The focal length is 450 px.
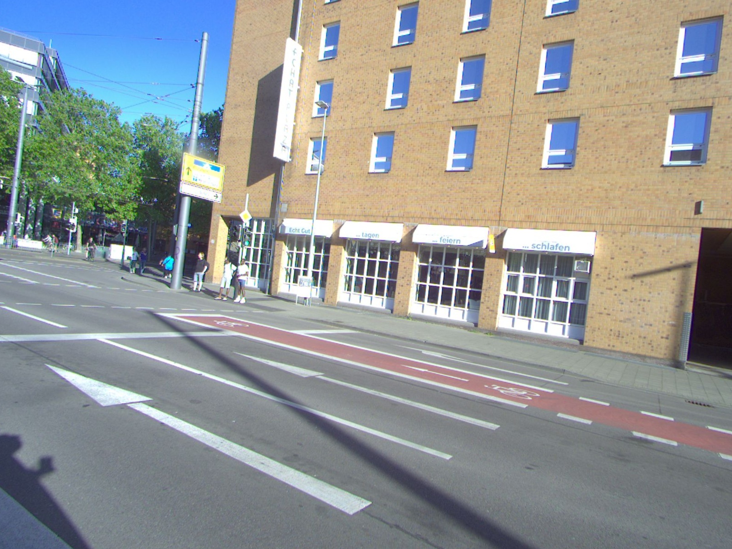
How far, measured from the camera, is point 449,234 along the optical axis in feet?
58.9

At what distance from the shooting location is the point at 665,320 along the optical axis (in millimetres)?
13836

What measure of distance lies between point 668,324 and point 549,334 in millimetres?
3747

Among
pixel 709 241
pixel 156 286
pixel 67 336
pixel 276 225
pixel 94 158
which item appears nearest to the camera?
pixel 67 336

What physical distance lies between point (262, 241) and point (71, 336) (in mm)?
17294

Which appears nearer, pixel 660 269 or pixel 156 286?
pixel 660 269

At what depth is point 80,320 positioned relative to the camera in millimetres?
9710

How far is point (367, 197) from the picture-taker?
67.9 ft

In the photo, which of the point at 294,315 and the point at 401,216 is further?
the point at 401,216

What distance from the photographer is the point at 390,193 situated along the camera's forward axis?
65.7 feet

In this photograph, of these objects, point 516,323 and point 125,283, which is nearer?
point 516,323

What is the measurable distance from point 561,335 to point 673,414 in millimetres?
8169

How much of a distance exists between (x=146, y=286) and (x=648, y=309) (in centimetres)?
2092

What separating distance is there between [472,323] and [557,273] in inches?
144

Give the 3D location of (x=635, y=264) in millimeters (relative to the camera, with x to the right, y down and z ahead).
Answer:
(8899, -336, 14439)

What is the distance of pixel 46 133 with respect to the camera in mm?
59968

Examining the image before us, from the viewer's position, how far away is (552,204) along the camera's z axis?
16111 millimetres

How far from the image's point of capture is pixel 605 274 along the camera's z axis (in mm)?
14883

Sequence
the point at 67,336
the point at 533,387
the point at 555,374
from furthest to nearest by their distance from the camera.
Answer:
the point at 555,374, the point at 533,387, the point at 67,336

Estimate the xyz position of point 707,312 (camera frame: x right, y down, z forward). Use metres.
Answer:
(18.99, 2.02, 23.99)

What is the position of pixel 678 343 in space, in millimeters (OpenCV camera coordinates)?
(9801, 2077, 13574)

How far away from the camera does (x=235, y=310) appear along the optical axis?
16.2 meters

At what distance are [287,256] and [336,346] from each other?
13496mm
